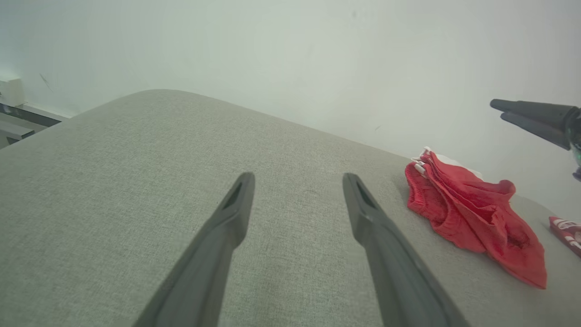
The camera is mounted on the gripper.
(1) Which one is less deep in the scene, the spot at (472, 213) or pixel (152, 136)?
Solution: spot at (472, 213)
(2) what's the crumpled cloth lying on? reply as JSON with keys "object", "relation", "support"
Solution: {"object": "crumpled red cloth", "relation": "on", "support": "grey surface"}
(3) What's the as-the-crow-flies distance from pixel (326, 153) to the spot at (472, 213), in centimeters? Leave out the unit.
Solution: 22
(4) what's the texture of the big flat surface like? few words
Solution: finely speckled, fabric-like grey
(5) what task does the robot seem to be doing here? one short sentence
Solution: It looks like a robot is about to handle or fold cloth.
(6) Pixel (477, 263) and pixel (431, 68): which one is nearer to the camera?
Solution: pixel (477, 263)
